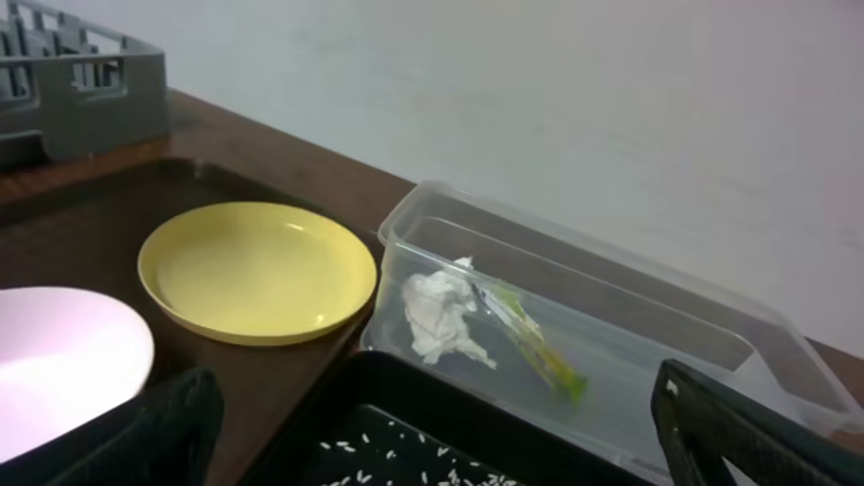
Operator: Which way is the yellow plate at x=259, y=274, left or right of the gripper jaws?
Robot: Left.
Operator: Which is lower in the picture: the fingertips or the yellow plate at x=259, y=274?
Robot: The fingertips.
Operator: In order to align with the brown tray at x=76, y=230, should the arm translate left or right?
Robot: Left.
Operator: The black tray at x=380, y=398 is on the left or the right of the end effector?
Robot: Left.
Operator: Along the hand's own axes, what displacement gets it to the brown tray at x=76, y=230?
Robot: 11.5 in left / 2.7 in down / 10.0 in forward.
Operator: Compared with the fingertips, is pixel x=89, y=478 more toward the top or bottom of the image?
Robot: Bottom.
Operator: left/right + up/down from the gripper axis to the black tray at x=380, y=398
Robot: 1.3 in left / 5.7 in down.
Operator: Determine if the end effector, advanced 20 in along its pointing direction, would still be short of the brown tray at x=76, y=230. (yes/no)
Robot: No.
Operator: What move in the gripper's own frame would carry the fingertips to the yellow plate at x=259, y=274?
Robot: 5.7 in left / 4.3 in down / 9.9 in forward.
